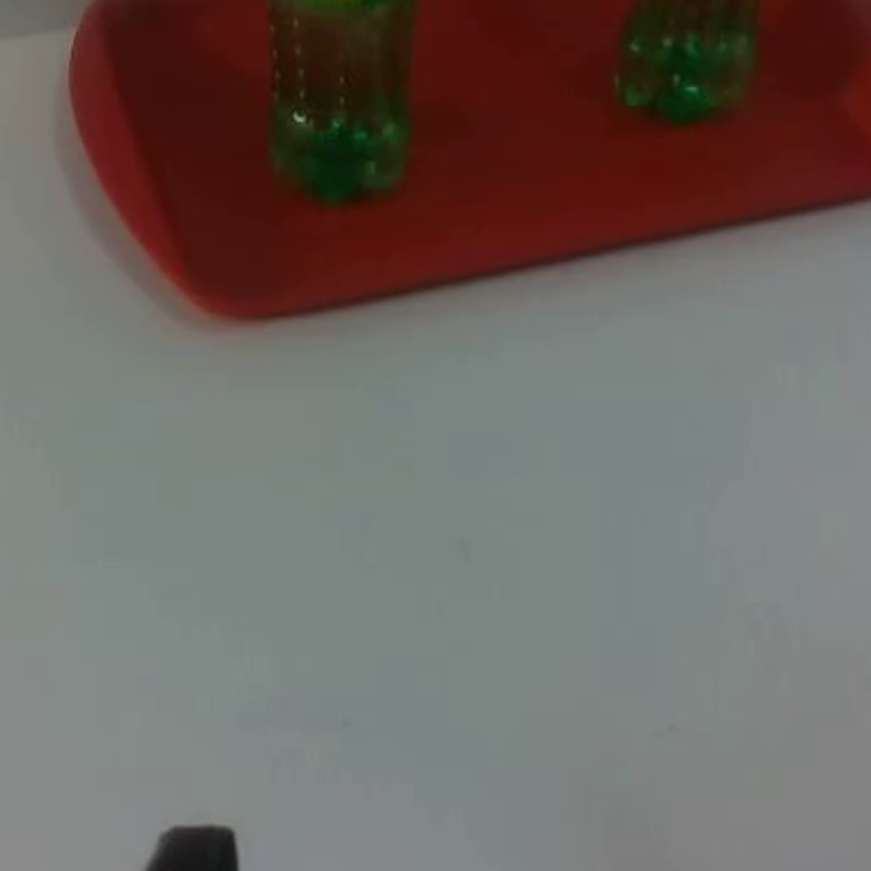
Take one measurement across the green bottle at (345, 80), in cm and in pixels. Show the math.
Physical size ≈ 5.6 cm
Edge pixels: (274, 80), (407, 80)
Apparent size = 407 − 274 = 133 px
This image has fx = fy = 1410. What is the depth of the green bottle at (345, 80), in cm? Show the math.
Distance from the camera = focal length × physical size / apparent size = 1410 × 5.6 / 133 = 59.4 cm
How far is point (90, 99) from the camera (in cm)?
63.9
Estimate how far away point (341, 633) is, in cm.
48.2
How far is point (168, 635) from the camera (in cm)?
48.4
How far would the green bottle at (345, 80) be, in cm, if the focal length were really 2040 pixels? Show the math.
Distance from the camera = focal length × physical size / apparent size = 2040 × 5.6 / 133 = 85.9 cm
